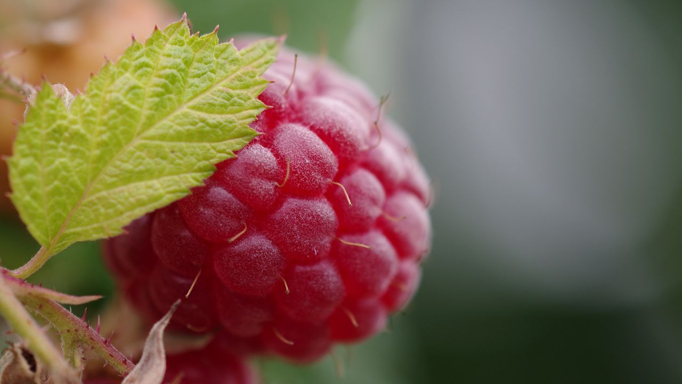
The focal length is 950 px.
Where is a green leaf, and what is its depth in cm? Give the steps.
Pixel: (134, 134)
Opposite edges: (19, 212), (277, 39)
Apparent span = √((277 - 19)² + (212 - 39)²) = 311 px
Physical span ≈ 1.7 cm
Distance = focal length · physical span / apparent span = 950 · 1.7 / 311 = 5.2 cm
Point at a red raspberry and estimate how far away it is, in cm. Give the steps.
Pixel: (291, 226)
Opposite edges: (149, 319), (406, 136)
Apparent span = √((406 - 149)² + (319 - 136)²) = 315 px
Physical span ≈ 1.9 cm
Distance = focal length · physical span / apparent span = 950 · 1.9 / 315 = 5.7 cm
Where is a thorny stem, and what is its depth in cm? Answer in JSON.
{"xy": [77, 331], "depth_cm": 4.9}
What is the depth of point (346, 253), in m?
0.058
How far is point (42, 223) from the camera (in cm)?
4.9
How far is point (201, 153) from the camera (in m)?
0.052
